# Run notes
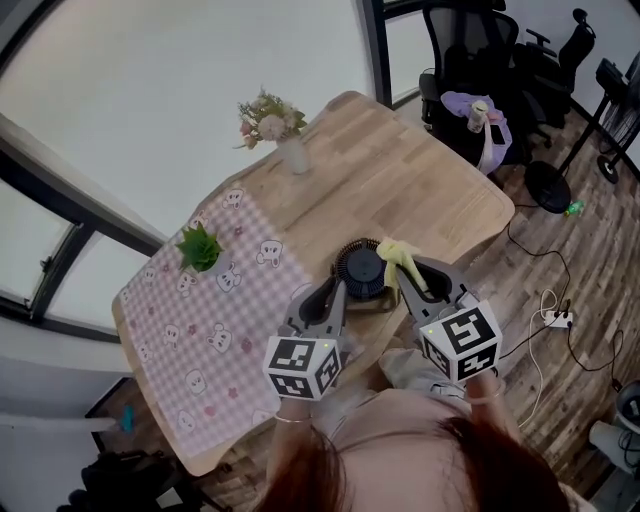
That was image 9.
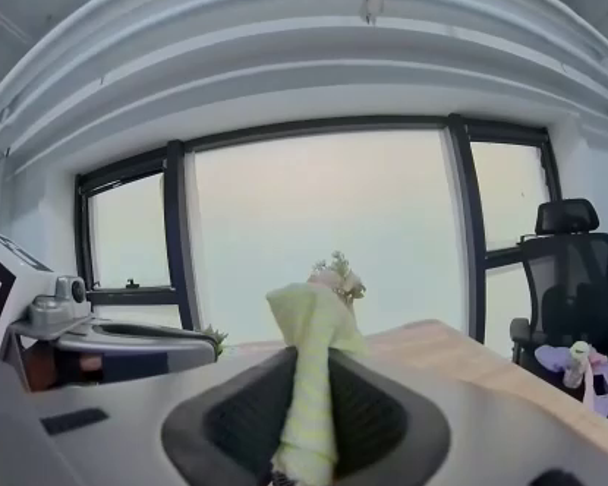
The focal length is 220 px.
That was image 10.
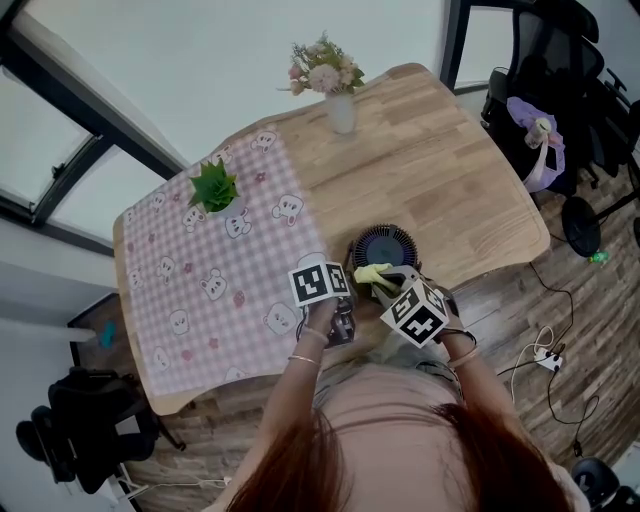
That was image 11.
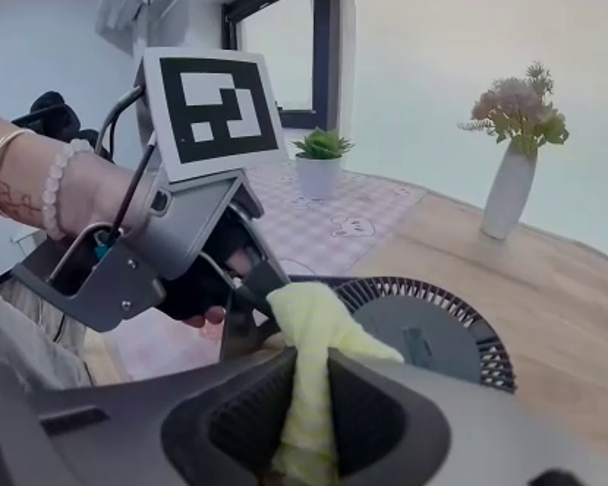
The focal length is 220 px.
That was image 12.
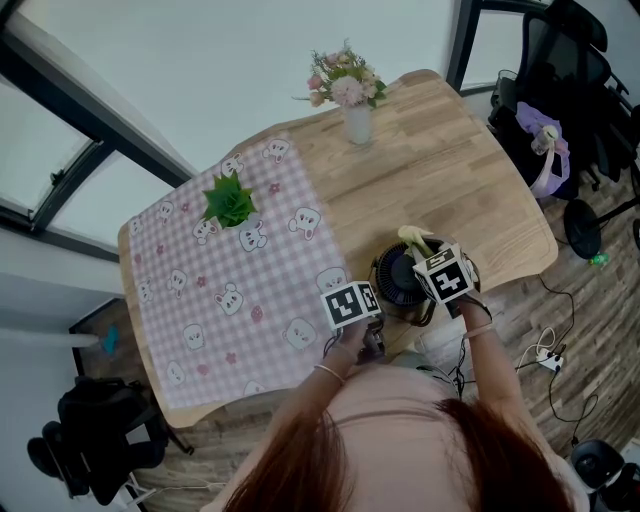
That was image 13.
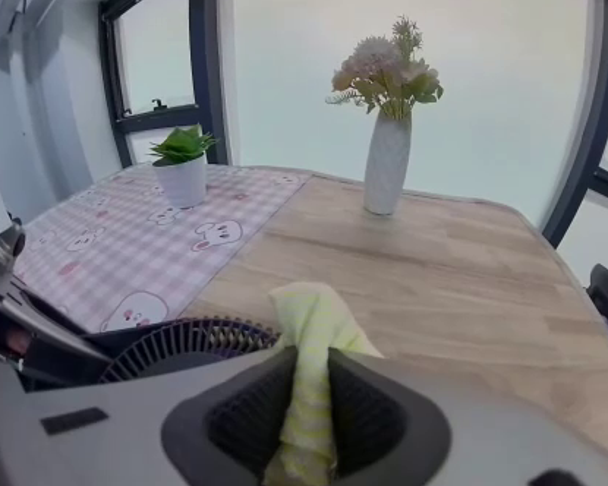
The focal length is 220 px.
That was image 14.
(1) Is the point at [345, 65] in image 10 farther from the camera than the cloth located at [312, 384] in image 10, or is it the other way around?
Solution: the point at [345, 65] in image 10
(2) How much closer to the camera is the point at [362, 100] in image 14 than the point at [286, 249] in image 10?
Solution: 87.1 cm
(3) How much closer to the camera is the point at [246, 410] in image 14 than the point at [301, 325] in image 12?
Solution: 4.4 cm
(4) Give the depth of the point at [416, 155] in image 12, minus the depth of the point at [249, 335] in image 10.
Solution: -31.7 cm
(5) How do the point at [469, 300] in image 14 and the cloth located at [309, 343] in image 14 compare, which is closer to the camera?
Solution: the cloth located at [309, 343] in image 14
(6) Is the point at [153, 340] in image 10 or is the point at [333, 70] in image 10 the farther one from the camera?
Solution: the point at [333, 70] in image 10
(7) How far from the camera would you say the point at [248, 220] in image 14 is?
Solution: 39.2 cm
